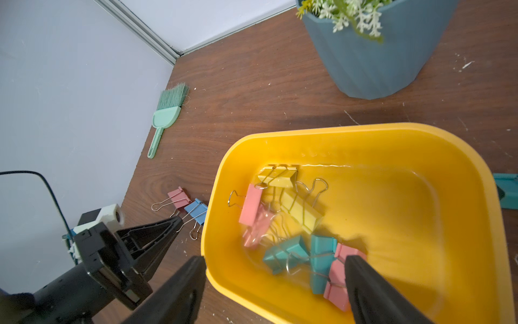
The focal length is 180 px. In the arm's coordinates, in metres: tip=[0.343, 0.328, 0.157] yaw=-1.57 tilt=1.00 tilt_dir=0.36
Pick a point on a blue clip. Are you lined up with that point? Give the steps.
Blue clip: pixel (324, 244)
Going straight down, the gripper lands at: (324, 262)
Error right in the picture: about 0.002 m
Error up in the picture: about 0.016 m
Picture right, in the arm's axes = (cos(yaw), sin(yaw)) = (cos(-1.57), sin(-1.57)) = (0.001, -1.000)
Picture up, in the arm's axes = (-sin(yaw), cos(yaw)) = (1.000, 0.001)
Move = error right * picture right + error up * picture up = 0.002 * (0.001, -1.000) + 0.016 * (1.000, 0.001) = (0.016, -0.002) m
New position = tip + move = (0.343, 0.328) + (0.016, -0.002) = (0.359, 0.326) m
Distance to move = sqrt(0.016^2 + (-0.002)^2) = 0.016 m
Lined up (within 0.02 m)? 0.016 < 0.02, so yes
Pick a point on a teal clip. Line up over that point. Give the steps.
Teal clip: pixel (292, 247)
Going straight down, the gripper lands at: (324, 262)
Error right in the picture: about -0.032 m
Error up in the picture: about 0.013 m
Picture right, in the arm's axes = (cos(yaw), sin(yaw)) = (cos(-1.57), sin(-1.57)) = (0.001, -1.000)
Picture up, in the arm's axes = (-sin(yaw), cos(yaw)) = (1.000, 0.001)
Move = error right * picture right + error up * picture up = -0.032 * (0.001, -1.000) + 0.013 * (1.000, 0.001) = (0.013, 0.032) m
New position = tip + move = (0.343, 0.328) + (0.013, 0.032) = (0.356, 0.360) m
Distance to move = sqrt(0.013^2 + 0.032^2) = 0.035 m
Lined up before moving (within 0.02 m)? 0.035 >= 0.02, so no
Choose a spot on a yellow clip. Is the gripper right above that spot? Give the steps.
Yellow clip: pixel (281, 176)
Going straight down, the gripper lands at: (324, 262)
Error right in the picture: about -0.043 m
Error up in the picture: about 0.097 m
Picture right, in the arm's axes = (cos(yaw), sin(yaw)) = (cos(-1.57), sin(-1.57)) = (0.001, -1.000)
Picture up, in the arm's axes = (-sin(yaw), cos(yaw)) = (1.000, 0.001)
Move = error right * picture right + error up * picture up = -0.043 * (0.001, -1.000) + 0.097 * (1.000, 0.001) = (0.097, 0.043) m
New position = tip + move = (0.343, 0.328) + (0.097, 0.043) = (0.440, 0.371) m
Distance to move = sqrt(0.097^2 + 0.043^2) = 0.106 m
Lined up (within 0.02 m)? 0.106 >= 0.02, so no
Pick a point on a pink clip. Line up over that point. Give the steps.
Pink clip: pixel (252, 199)
Going straight down, the gripper lands at: (324, 262)
Error right in the picture: about -0.087 m
Error up in the picture: about 0.072 m
Picture right, in the arm's axes = (cos(yaw), sin(yaw)) = (cos(-1.57), sin(-1.57)) = (0.001, -1.000)
Picture up, in the arm's axes = (-sin(yaw), cos(yaw)) = (1.000, 0.001)
Move = error right * picture right + error up * picture up = -0.087 * (0.001, -1.000) + 0.072 * (1.000, 0.001) = (0.072, 0.087) m
New position = tip + move = (0.343, 0.328) + (0.072, 0.087) = (0.415, 0.415) m
Distance to move = sqrt(0.072^2 + 0.087^2) = 0.113 m
Lined up before moving (within 0.02 m)? 0.113 >= 0.02, so no
